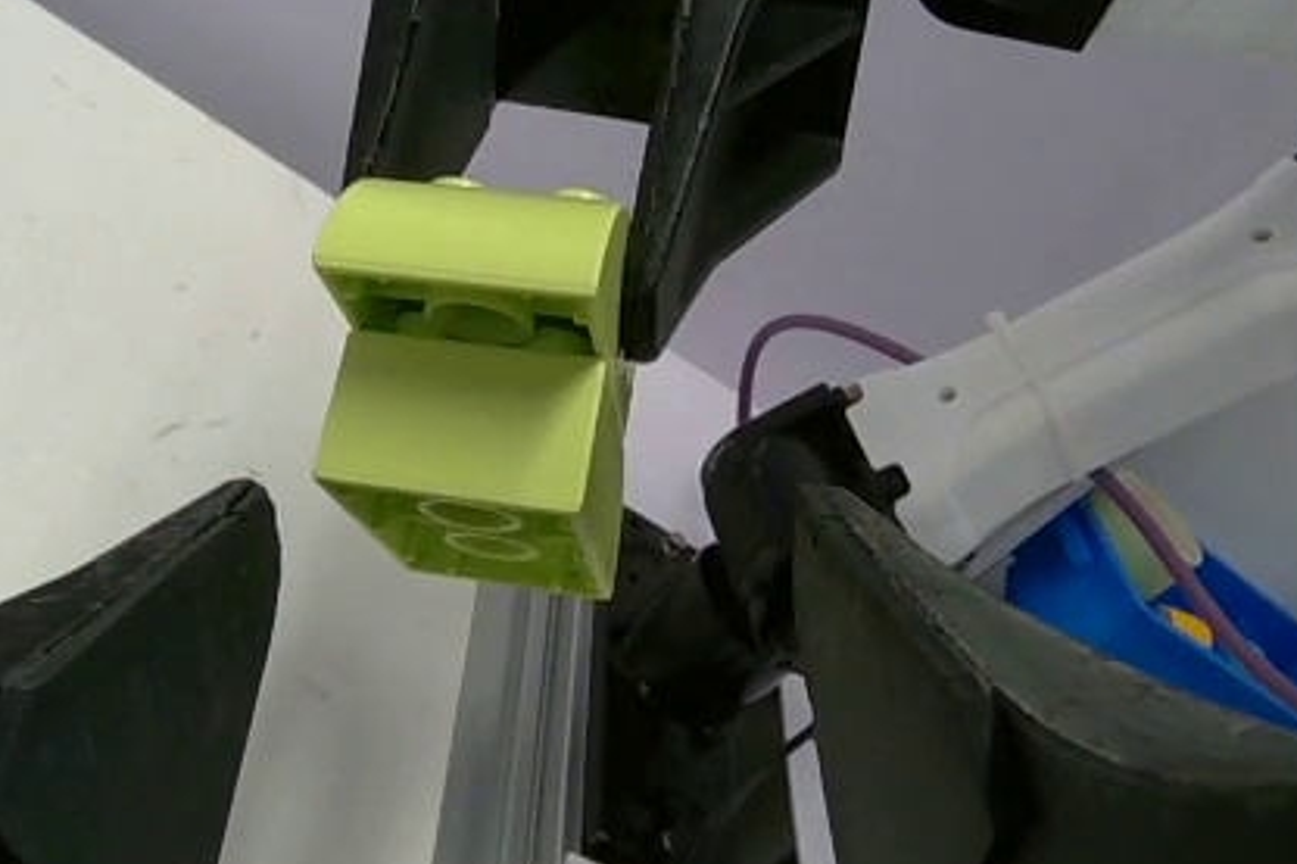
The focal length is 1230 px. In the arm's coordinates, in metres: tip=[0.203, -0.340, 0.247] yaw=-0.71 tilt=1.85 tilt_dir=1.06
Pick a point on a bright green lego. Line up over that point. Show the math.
Bright green lego: at (481, 394)
Going straight down, the gripper lands at: (528, 510)
Offset right in the picture: about -0.013 m
Offset up in the picture: about 0.000 m
Picture right, in the arm's axes = (cos(yaw), sin(yaw)) = (cos(-0.71), sin(-0.71)) = (0.758, -0.652)
Picture up, in the arm's axes = (-sin(yaw), cos(yaw)) = (0.652, 0.758)
Move = offset right * picture right + offset up * picture up = -0.013 * (0.758, -0.652) + 0.000 * (0.652, 0.758) = (-0.010, 0.008) m
Goal = tip + move = (0.203, -0.340) + (-0.010, 0.008) = (0.193, -0.332) m
Distance to move = sqrt((-0.010)^2 + 0.008^2) = 0.013 m
Lined up before moving (within 0.02 m)? 0.013 < 0.02, so yes
